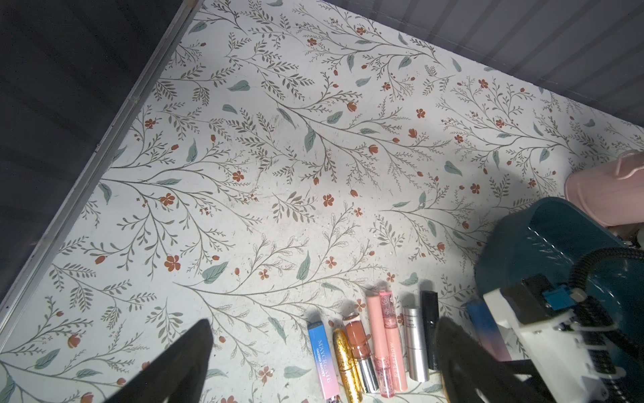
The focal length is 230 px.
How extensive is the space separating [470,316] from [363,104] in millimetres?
326

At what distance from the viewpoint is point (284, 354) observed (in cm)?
26.8

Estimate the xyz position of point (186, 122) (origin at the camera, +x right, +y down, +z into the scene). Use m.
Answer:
(-0.189, -0.104, 0.317)

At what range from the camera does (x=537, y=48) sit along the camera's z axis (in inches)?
15.15

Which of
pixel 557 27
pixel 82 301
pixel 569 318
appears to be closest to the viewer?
pixel 569 318

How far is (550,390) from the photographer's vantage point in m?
0.176

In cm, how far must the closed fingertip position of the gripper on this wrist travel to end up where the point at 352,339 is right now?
20.1

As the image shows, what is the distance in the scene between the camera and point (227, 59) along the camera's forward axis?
34.9 centimetres

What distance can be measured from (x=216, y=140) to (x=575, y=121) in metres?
0.626

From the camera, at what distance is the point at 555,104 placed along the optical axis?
419 millimetres

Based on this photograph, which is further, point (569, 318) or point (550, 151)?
point (550, 151)

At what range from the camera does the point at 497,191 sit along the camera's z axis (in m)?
0.360

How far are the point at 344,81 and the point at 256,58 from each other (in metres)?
0.143

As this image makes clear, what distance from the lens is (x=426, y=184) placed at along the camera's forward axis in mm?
346

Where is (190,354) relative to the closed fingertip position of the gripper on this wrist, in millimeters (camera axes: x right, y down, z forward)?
(-46, 0, -15)

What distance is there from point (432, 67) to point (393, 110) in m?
0.120

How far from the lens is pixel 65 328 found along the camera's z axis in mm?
245

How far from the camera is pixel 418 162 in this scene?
35.3cm

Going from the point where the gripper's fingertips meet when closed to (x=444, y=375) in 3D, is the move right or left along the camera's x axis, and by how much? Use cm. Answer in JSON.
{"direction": "right", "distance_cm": 4.8}

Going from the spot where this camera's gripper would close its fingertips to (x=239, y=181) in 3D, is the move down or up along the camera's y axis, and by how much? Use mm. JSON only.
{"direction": "up", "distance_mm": 76}

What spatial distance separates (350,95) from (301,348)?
0.344 metres

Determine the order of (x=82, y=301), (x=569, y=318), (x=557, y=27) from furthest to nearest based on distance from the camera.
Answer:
(x=557, y=27) → (x=82, y=301) → (x=569, y=318)

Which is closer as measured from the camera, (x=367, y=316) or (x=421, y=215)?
(x=367, y=316)

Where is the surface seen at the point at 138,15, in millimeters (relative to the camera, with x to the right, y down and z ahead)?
(-276, -261, 340)

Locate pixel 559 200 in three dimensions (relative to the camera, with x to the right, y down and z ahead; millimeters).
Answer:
(307, 0, 291)

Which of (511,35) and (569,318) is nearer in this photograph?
(569,318)

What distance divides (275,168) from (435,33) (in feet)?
1.241
